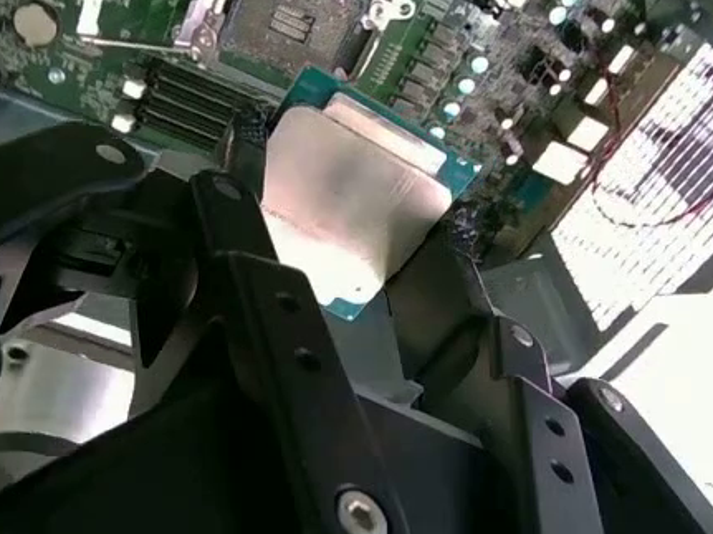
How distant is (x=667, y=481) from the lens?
9.9cm

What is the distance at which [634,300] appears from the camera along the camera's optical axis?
0.282 meters

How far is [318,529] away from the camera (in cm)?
5.9

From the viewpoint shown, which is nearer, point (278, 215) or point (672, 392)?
point (278, 215)

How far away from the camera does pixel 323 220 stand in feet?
0.487

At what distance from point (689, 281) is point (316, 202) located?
168mm

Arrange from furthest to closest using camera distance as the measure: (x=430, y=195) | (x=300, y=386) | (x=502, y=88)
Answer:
(x=502, y=88) > (x=430, y=195) > (x=300, y=386)

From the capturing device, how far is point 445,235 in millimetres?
148

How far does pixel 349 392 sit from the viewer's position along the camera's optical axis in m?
0.078

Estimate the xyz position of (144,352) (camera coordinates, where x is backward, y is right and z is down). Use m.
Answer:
(-0.103, -0.034, 0.014)

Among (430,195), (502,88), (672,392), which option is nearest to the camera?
(430,195)

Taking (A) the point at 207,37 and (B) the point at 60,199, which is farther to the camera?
(A) the point at 207,37

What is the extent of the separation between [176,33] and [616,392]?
0.269m

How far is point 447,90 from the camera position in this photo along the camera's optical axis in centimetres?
33.8

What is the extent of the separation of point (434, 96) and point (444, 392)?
24.5cm

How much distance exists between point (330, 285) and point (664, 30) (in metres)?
0.243

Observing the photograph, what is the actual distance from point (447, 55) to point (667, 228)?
0.130m

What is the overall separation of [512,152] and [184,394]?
0.310 meters

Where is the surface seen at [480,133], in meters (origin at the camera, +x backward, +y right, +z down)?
(-0.355, 0.065, -0.071)

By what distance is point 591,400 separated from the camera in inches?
4.49

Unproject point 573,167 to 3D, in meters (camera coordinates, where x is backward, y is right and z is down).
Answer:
(-0.337, 0.107, -0.050)

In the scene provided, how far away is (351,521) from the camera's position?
0.062 m

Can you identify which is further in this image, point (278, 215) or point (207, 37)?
point (207, 37)
